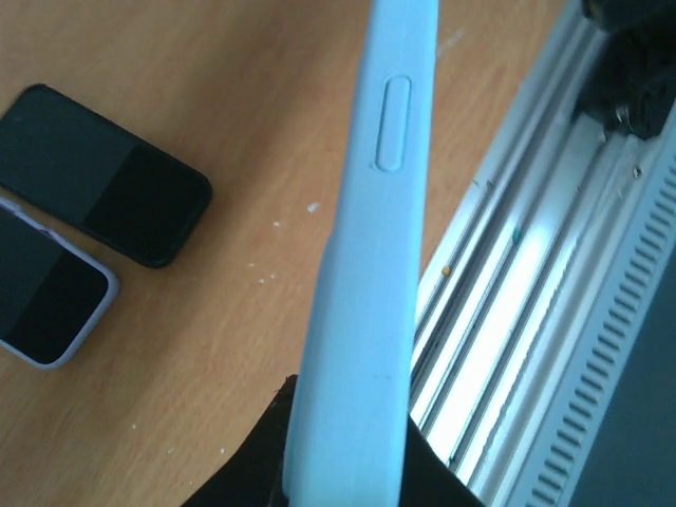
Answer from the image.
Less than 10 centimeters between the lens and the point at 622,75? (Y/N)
N
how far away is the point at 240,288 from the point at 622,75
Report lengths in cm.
Estimated: 34.7 centimeters.
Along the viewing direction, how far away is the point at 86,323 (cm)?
Somewhere near 26.9 centimeters.
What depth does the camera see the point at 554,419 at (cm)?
Approximately 29.9 centimeters.
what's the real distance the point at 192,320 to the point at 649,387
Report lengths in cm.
Close to 33.8 centimeters.
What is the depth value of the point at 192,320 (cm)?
Its depth is about 28.7 centimeters.
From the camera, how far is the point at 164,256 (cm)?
Roughly 28.2 centimeters.
